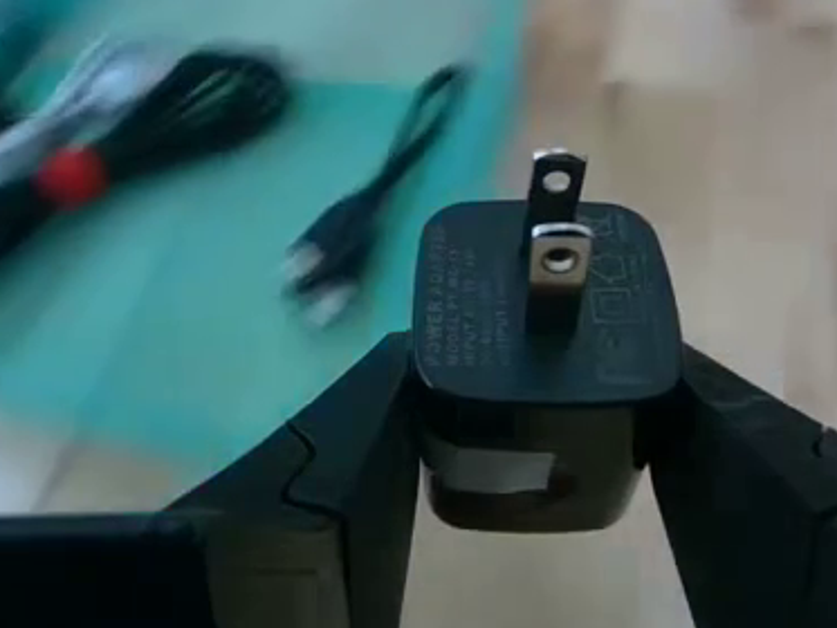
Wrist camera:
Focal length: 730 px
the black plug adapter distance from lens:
3.5 in
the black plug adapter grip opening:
1.3 in
